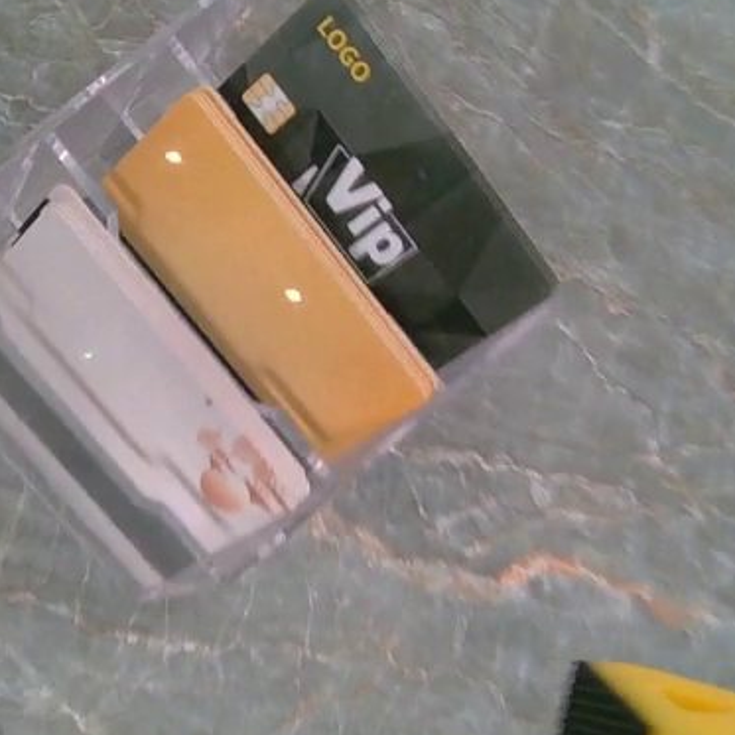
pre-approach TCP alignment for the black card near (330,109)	right by 0.01 m, up by 0.06 m
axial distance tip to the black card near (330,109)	0.12 m
